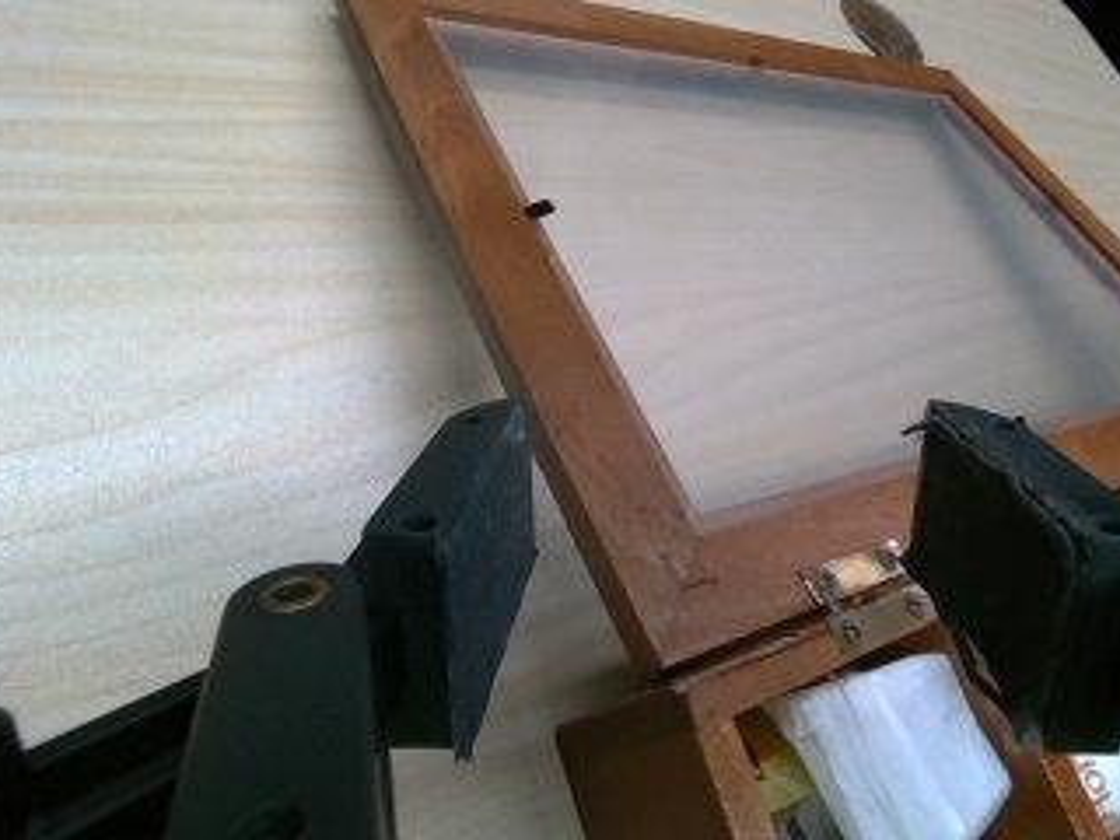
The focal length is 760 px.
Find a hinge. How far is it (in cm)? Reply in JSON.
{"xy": [859, 586], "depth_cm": 13.0}
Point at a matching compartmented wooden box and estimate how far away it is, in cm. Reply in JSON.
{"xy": [782, 253], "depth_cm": 24.4}
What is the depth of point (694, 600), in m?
0.116
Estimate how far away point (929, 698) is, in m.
0.134
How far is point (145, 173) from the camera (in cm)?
15.7
